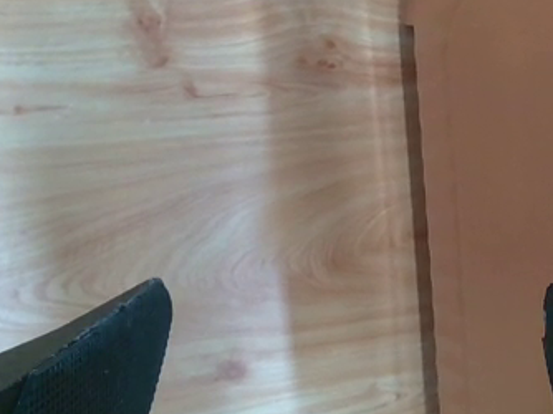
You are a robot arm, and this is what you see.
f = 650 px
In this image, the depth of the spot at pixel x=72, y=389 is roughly 10.3 cm.
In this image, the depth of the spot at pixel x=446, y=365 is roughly 33.4 cm.
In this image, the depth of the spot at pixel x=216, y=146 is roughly 32.6 cm.
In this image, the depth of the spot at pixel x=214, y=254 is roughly 32.9 cm.
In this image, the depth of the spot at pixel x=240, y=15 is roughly 32.8 cm.
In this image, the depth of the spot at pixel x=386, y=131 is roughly 35.5 cm.
